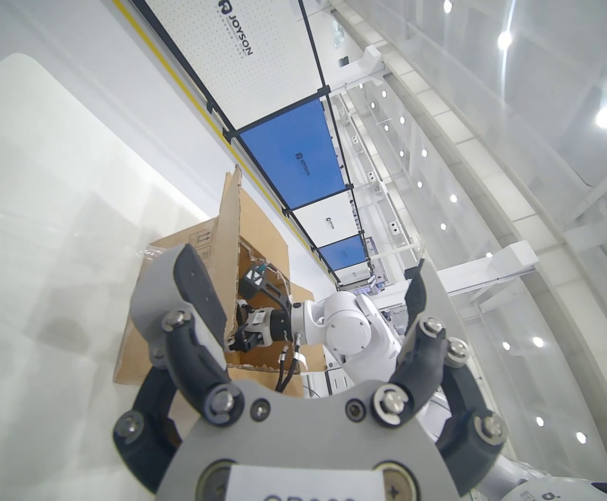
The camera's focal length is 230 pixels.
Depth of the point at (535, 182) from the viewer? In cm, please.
The point at (535, 182) sits about 358.0cm away.

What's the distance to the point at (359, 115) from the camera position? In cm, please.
It's 687.3cm away.

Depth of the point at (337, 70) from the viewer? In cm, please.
Approximately 563.7cm.

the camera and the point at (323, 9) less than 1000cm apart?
yes

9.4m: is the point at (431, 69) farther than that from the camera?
no

